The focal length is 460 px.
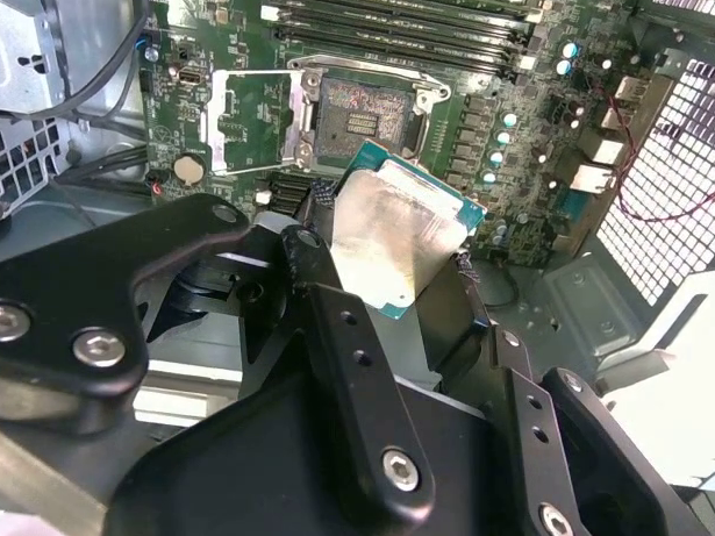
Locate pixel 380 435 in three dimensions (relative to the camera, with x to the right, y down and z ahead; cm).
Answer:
(0.3, 2.4, 6.5)

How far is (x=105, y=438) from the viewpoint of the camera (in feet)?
0.20

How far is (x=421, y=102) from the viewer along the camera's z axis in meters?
0.29

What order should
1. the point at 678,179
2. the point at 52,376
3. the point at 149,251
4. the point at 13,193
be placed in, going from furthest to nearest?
the point at 13,193
the point at 678,179
the point at 149,251
the point at 52,376

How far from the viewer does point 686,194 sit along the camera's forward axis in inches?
9.14

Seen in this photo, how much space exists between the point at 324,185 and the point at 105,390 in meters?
0.09

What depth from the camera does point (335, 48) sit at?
27.4cm

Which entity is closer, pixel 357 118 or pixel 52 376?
pixel 52 376

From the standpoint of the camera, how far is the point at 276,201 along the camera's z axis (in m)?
0.33

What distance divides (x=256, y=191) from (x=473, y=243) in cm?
16.6

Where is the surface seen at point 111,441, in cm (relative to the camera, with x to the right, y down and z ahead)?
(-3.3, 2.3, 6.1)

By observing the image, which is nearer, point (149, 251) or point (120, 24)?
point (149, 251)

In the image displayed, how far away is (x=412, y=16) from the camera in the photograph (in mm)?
263

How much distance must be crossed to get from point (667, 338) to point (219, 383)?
0.738 feet

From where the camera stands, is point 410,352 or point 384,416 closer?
point 384,416

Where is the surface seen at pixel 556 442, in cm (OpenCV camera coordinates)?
(3.5, 3.1, 8.2)

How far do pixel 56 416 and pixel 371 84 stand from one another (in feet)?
0.88

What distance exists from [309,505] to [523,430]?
4.1cm

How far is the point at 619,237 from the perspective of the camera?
11.09 inches

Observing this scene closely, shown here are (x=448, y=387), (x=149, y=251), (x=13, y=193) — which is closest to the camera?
(x=149, y=251)

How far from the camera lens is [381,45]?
10.74 inches

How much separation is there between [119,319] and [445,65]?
264 mm

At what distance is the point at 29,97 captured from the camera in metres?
0.21
